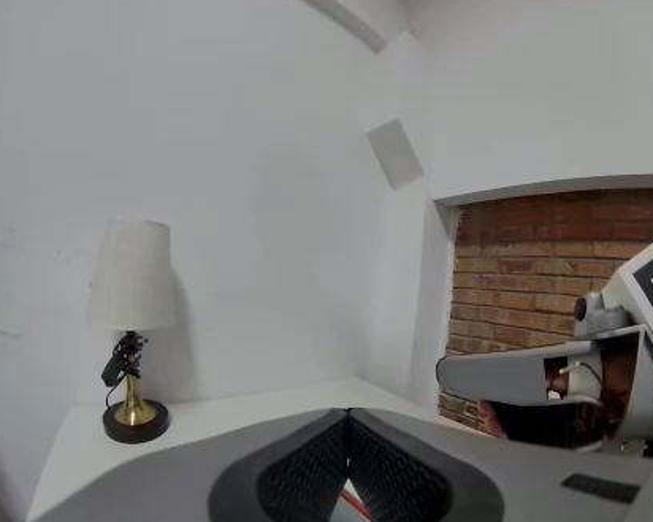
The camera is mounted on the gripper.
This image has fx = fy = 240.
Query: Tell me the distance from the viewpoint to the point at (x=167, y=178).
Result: About 50.0 cm from the camera.
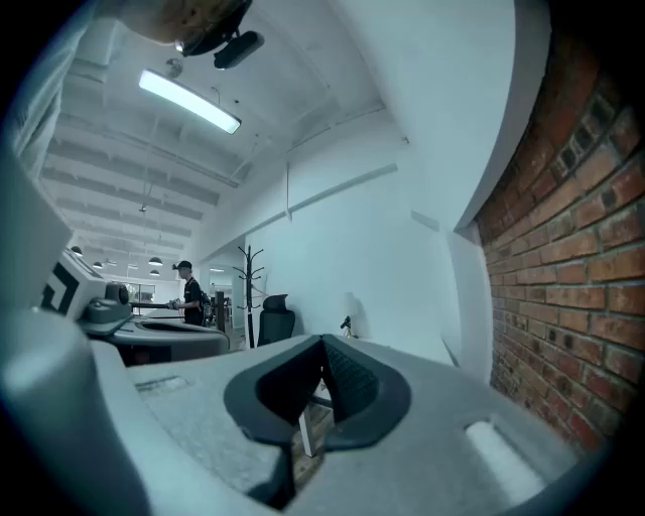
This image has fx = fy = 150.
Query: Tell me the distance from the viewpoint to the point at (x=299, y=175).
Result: About 188.9 cm from the camera.
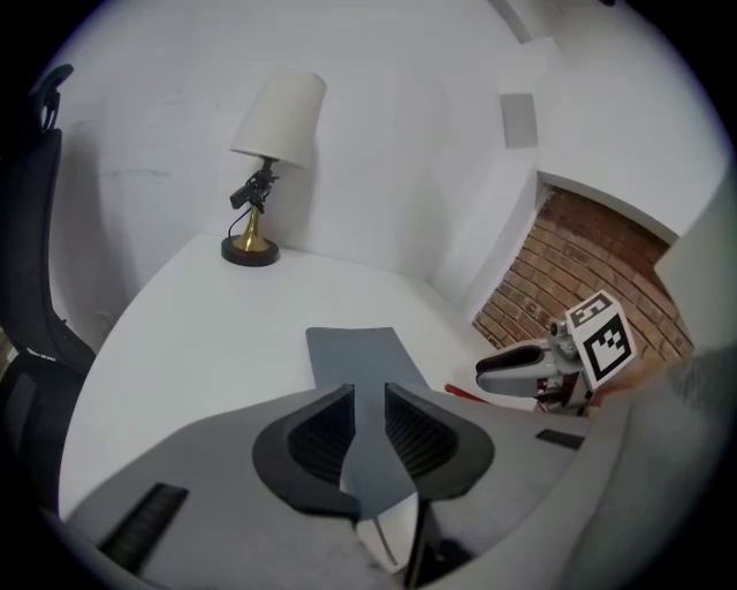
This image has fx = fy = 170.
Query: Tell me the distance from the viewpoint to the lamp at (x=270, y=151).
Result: About 21.0 cm from the camera.
